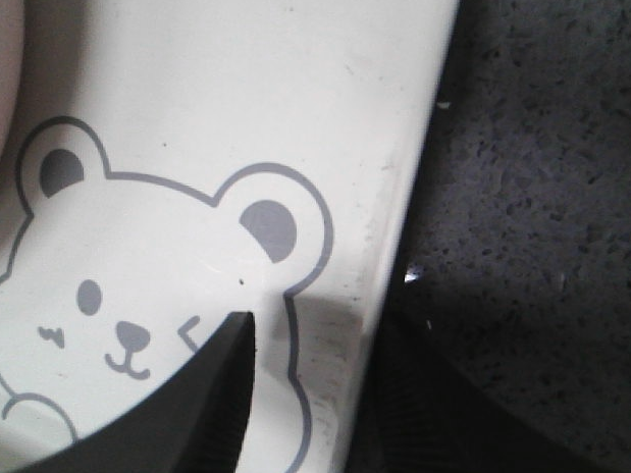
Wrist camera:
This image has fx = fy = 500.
Q1. Which is nearer in depth, the point at column 70, row 254 or the point at column 303, row 361?
A1. The point at column 303, row 361 is closer.

Q2. how far is it the bear drawing at column 125, row 280 to the point at column 440, row 322
No need to be exact.
A2. Close to 9 cm.

Q3. Could you tell me how far apart the point at column 572, row 272 and the point at column 227, row 454 really are? No need to be exact.
A3. I'd say 8 cm.

Q4. How long would a straight line from the point at column 561, row 414 to the point at column 70, row 254 be? No need to be exact.
A4. Looks like 14 cm.

